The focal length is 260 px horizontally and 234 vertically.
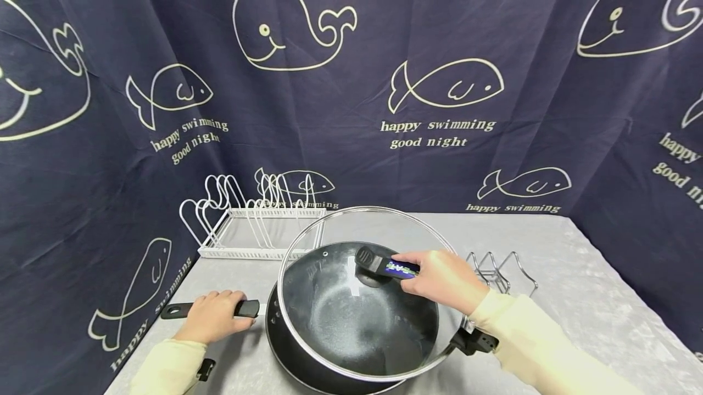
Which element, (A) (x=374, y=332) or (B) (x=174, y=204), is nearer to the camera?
(A) (x=374, y=332)

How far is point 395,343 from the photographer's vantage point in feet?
1.603

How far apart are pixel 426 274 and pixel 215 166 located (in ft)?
2.208

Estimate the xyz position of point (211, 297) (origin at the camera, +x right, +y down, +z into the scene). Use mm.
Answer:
(-229, 191, 441)

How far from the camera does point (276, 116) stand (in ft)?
1.959

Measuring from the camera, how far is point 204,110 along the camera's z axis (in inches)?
25.28

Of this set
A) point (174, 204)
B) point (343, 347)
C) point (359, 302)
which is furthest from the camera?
point (174, 204)

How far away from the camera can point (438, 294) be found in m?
0.296

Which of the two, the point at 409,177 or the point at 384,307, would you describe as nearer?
the point at 384,307

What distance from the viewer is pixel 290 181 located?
2.427 ft

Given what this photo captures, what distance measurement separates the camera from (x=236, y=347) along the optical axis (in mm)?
496

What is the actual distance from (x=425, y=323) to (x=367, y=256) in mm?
167

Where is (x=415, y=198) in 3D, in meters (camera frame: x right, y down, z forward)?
(0.201, 0.005, 0.744)

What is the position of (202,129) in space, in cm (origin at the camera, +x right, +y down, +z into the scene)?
(-37.4, -19.8, 67.6)

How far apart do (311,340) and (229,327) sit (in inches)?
6.65

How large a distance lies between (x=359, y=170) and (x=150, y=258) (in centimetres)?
50.5

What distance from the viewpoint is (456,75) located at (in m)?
0.531

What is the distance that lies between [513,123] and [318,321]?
0.644 m

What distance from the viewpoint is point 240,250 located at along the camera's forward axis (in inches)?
25.94

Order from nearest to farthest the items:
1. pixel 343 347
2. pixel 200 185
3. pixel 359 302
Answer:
pixel 343 347 < pixel 359 302 < pixel 200 185

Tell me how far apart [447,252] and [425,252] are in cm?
2.6

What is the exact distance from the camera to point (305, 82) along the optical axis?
53.1 centimetres
